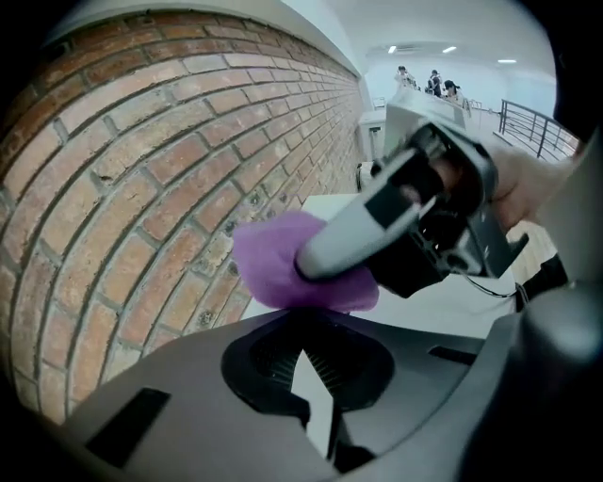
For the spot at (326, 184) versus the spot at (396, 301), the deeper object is the spot at (326, 184).
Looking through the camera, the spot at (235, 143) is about 0.269m away.
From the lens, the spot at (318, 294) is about 0.104m away.
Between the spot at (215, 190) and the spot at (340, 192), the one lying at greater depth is the spot at (340, 192).
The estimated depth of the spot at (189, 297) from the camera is 0.218m.
